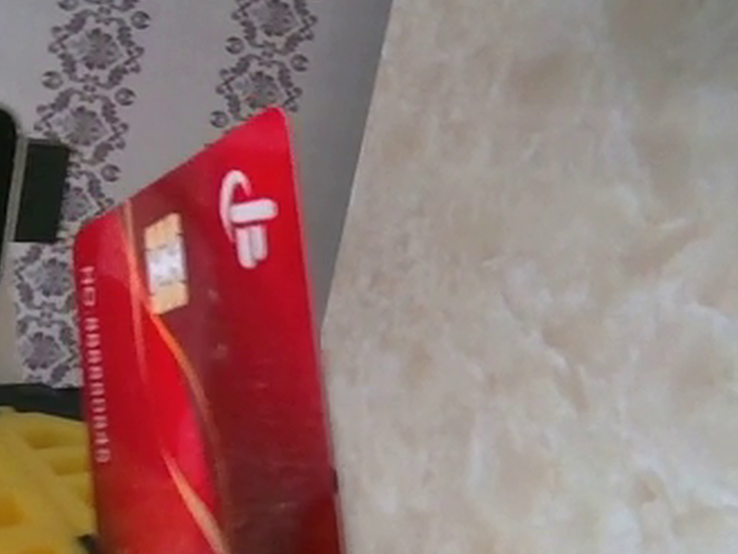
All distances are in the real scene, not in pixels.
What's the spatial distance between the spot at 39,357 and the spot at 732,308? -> 0.51 metres
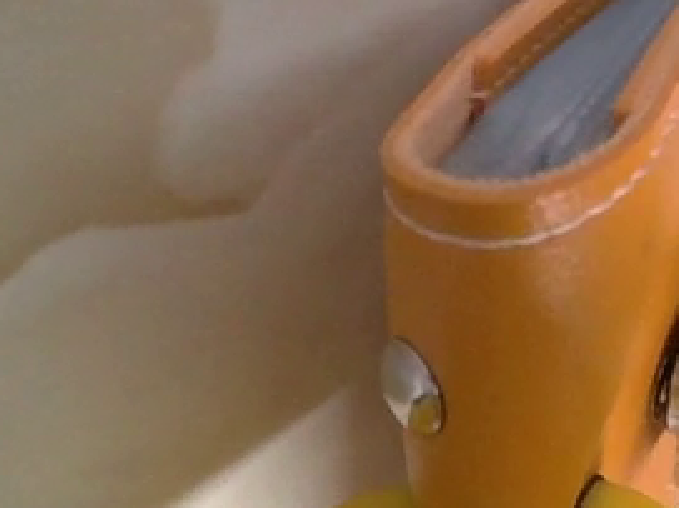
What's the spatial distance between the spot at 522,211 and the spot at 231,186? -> 0.03 metres
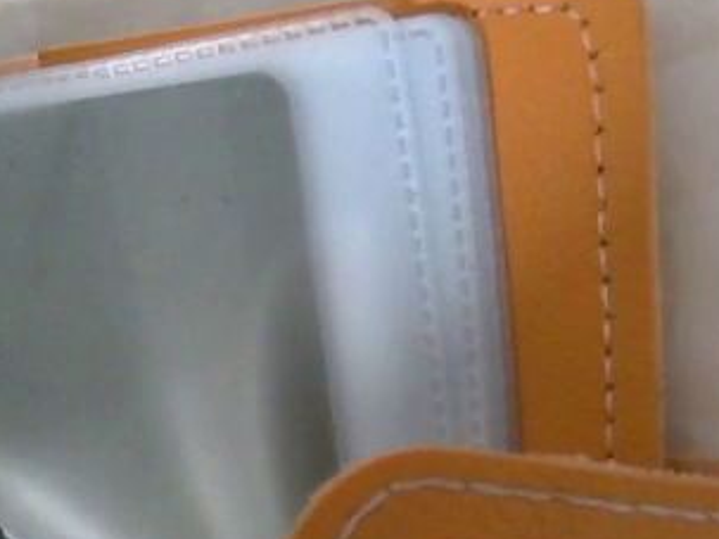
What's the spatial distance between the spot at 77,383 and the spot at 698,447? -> 0.06 metres
